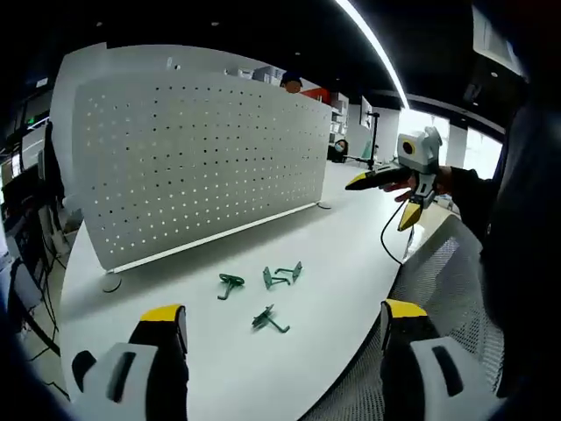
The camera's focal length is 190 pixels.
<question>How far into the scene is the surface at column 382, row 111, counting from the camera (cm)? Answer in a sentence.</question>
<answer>The estimated depth of the surface at column 382, row 111 from the camera is 423.8 cm.</answer>
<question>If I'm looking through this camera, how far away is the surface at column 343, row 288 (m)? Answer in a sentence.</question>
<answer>The surface at column 343, row 288 sits 0.307 m from the camera.</answer>
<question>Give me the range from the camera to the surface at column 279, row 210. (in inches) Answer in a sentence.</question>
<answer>Seen from the camera, the surface at column 279, row 210 lies at a depth of 21.9 in.</answer>
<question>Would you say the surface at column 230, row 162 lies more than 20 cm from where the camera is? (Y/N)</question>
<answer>Y.</answer>
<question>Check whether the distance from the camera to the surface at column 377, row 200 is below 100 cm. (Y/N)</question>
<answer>Y.</answer>
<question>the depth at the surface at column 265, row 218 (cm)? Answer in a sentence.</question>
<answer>From the viewpoint of this photo, the surface at column 265, row 218 is 54.2 cm away.</answer>
